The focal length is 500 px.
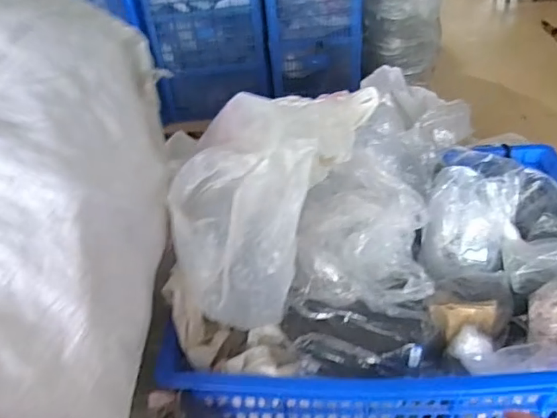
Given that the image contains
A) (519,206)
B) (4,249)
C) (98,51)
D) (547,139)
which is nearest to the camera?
(4,249)

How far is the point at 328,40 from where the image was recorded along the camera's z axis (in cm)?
237.1

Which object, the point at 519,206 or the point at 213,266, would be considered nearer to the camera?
the point at 213,266

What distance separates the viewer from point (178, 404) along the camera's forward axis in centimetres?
65.1

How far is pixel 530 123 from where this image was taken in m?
2.34

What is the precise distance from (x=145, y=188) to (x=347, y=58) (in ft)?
6.60

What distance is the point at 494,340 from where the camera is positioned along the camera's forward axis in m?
0.74

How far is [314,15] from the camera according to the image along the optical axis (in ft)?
7.48

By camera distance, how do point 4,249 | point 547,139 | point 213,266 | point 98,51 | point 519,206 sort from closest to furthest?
1. point 4,249
2. point 98,51
3. point 213,266
4. point 519,206
5. point 547,139

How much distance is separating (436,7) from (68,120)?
7.668ft

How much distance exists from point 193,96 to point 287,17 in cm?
63.3

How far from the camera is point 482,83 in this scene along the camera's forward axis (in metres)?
2.43

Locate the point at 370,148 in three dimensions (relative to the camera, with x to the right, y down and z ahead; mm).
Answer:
(146, -96, 795)

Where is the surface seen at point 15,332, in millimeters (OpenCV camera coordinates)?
(-240, 113, 458)

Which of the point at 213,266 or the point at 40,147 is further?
the point at 213,266

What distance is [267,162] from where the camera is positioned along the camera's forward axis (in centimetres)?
58.3

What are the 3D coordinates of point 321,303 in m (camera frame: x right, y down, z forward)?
(0.062, 0.137, 0.735)

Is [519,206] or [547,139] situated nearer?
[519,206]

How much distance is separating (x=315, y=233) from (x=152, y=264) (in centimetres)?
24.0

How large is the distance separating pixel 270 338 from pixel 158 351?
162mm

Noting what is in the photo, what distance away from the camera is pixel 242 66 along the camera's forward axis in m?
2.47

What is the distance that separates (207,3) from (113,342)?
6.693 ft

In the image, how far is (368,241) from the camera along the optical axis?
71.2 cm
